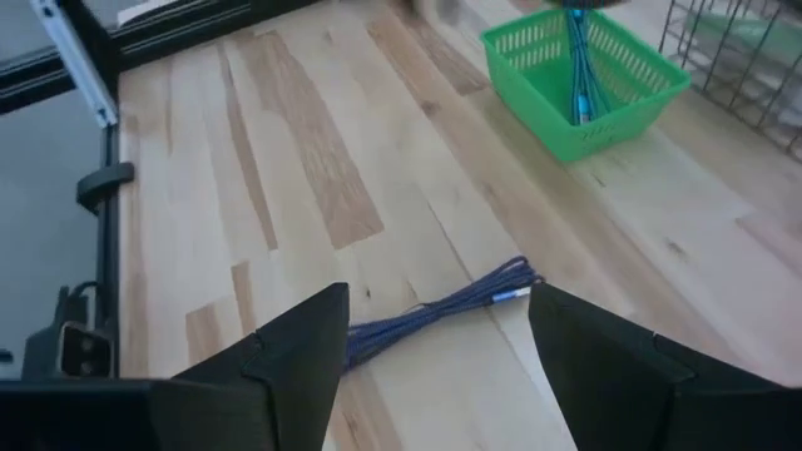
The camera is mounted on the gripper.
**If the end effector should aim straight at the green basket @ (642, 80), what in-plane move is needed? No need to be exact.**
right: 20 centimeters, up: 5 centimeters

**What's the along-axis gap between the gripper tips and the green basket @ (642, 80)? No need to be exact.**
about 28 centimeters

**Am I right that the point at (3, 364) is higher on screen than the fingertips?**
no

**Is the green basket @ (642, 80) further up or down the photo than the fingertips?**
up

